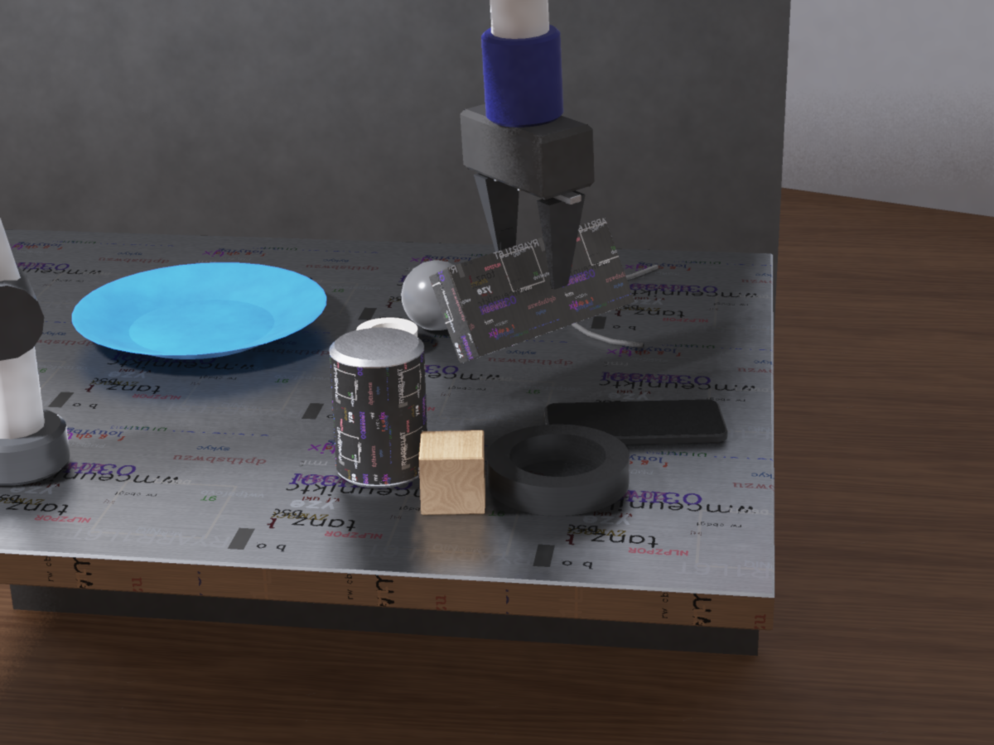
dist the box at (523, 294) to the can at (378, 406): 0.23 metres.
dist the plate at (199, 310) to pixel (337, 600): 0.54 metres.
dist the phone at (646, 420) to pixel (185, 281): 0.55 metres.
